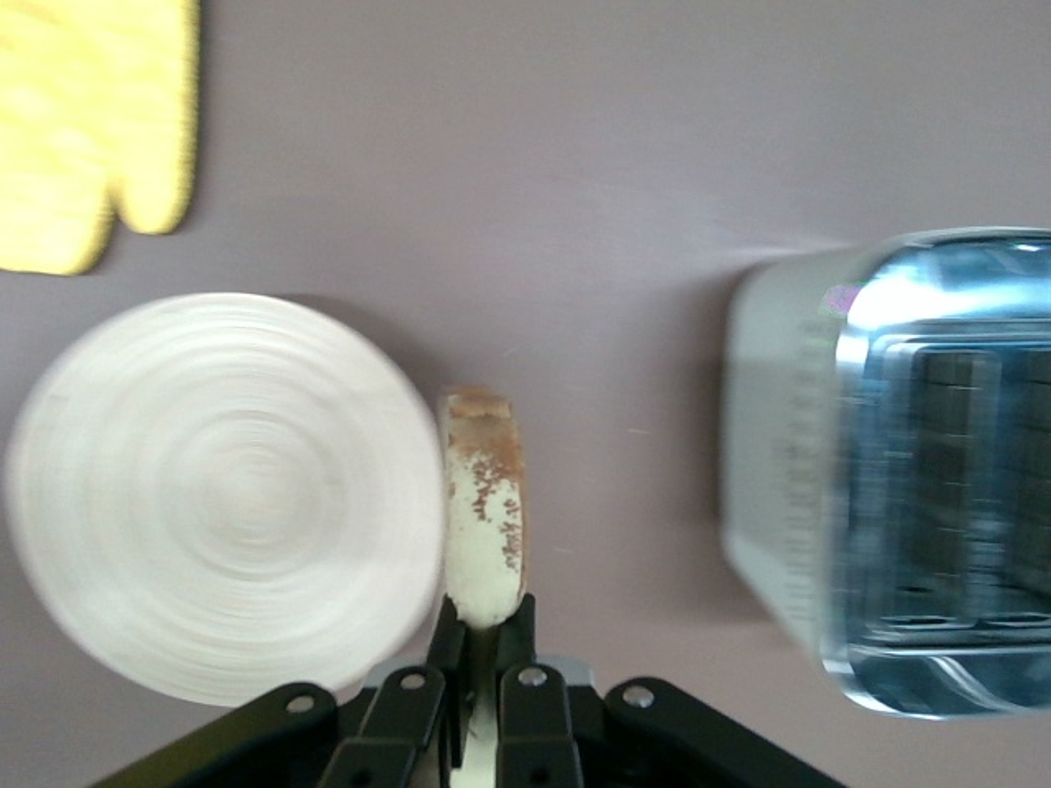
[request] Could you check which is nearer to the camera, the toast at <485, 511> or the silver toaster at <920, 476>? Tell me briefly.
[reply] The nearer one is the toast.
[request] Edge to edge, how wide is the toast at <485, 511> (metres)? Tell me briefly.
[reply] Close to 0.019 meters.
